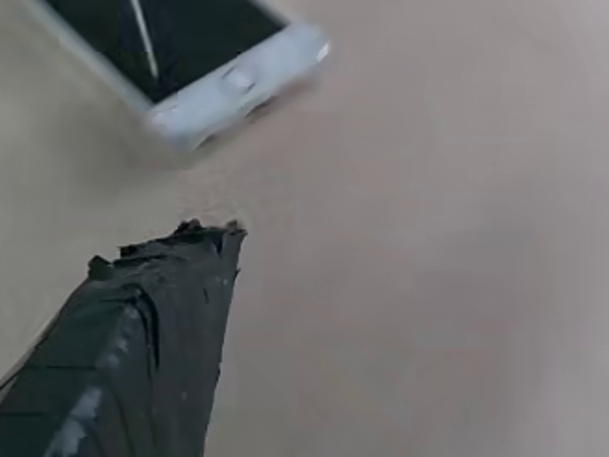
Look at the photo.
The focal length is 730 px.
Can you tell how far the point at x=261, y=60 is from the camera?
Answer:
221 mm.
Report the depth value at the point at x=204, y=6.
Answer:
235 mm.
How far off is the point at x=108, y=130 from whoever took this picture?
Answer:
218 mm.
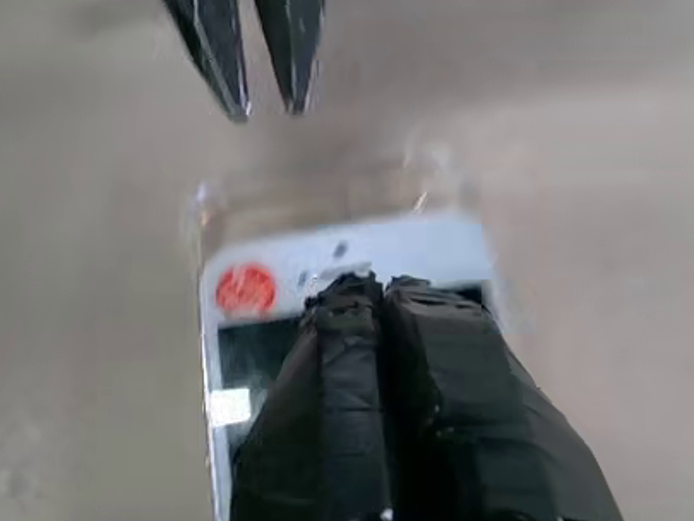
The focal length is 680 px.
Can you tell how far the point at x=595, y=300 is from the camera?
Answer:
142 mm.
Report the depth value at the point at x=391, y=119.
Answer:
160 mm.
How far off is the point at x=629, y=263 from whoever took this picture?
Answer:
145 mm.
